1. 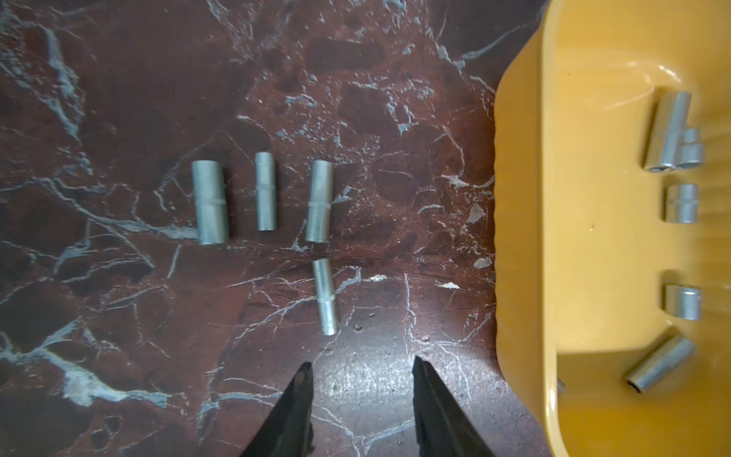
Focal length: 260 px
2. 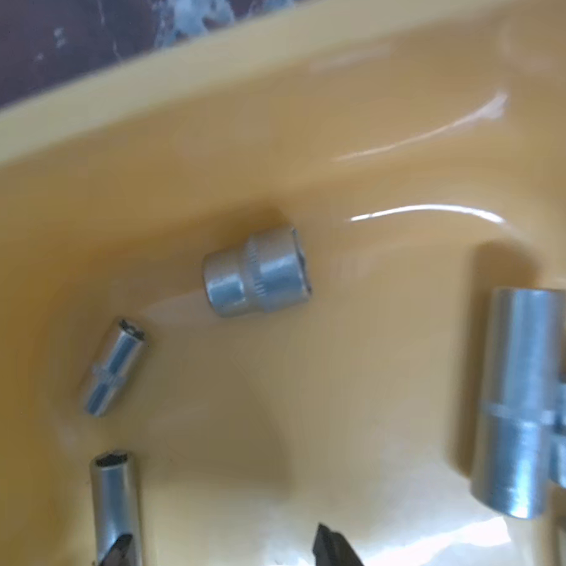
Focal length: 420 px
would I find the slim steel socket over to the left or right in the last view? Right.
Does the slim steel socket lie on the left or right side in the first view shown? Left.
